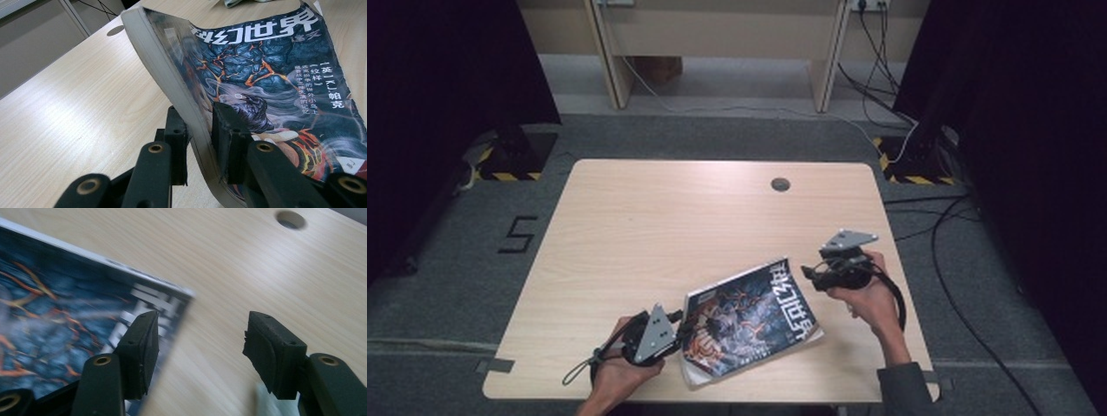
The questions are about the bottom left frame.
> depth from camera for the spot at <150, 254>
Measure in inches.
about 9.5 in
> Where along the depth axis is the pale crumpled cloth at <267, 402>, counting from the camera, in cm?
about 16.4 cm
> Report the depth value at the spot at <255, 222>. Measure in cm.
about 29.2 cm
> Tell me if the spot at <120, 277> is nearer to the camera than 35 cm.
yes
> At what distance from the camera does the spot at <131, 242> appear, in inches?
about 9.9 in
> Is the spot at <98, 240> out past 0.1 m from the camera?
yes
